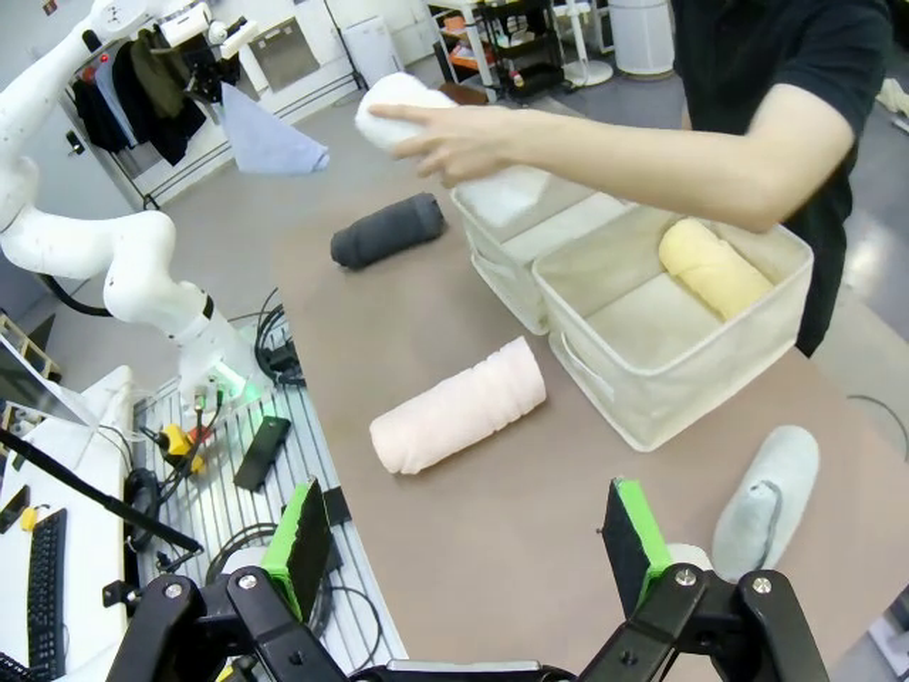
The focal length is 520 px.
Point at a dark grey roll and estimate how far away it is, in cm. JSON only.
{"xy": [408, 223], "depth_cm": 87.5}
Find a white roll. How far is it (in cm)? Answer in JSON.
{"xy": [475, 404], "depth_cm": 59.1}
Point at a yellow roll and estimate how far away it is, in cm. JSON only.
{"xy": [696, 256], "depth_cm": 61.8}
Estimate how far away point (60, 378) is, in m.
2.826
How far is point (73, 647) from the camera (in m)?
0.660
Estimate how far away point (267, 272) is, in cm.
261.4
